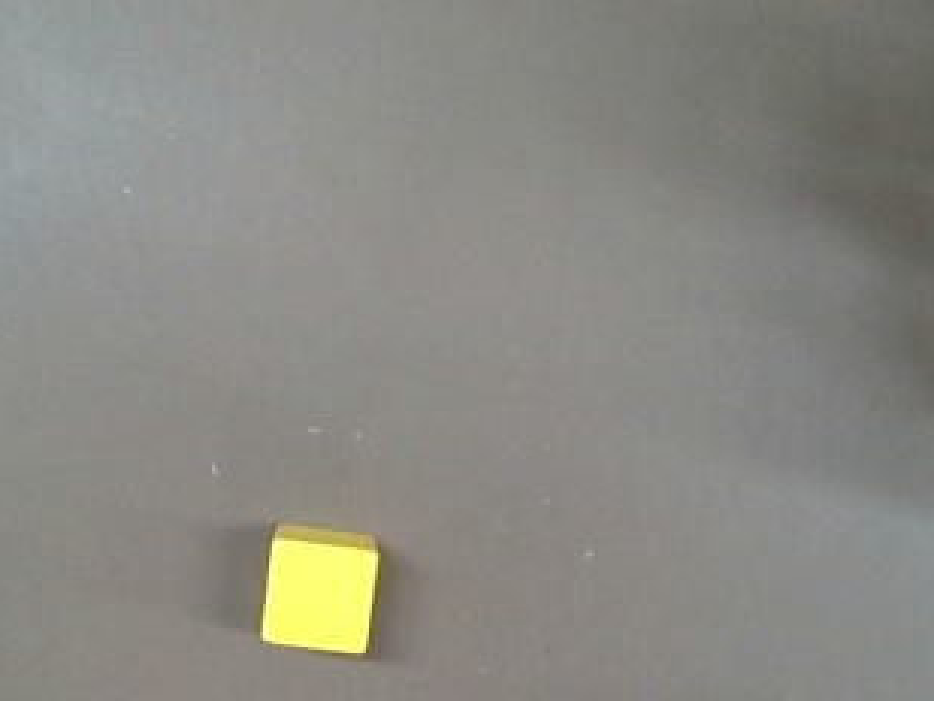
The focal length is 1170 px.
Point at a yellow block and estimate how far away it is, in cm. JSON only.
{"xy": [318, 593], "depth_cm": 53.3}
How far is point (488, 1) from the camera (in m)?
0.564
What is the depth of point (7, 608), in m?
0.599
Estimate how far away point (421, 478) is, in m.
0.586
